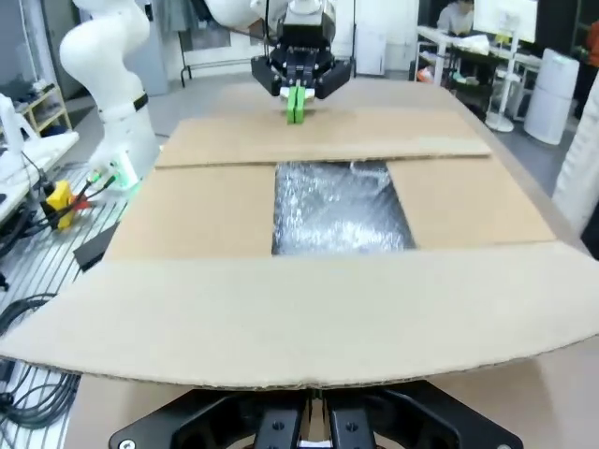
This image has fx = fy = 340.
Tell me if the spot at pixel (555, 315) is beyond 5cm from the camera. Yes.
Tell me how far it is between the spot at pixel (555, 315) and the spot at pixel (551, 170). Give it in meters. About 2.80m.
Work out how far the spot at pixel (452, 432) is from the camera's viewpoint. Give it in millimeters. About 72mm.
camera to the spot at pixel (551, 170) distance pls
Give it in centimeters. About 214cm.
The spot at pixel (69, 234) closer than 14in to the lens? No.
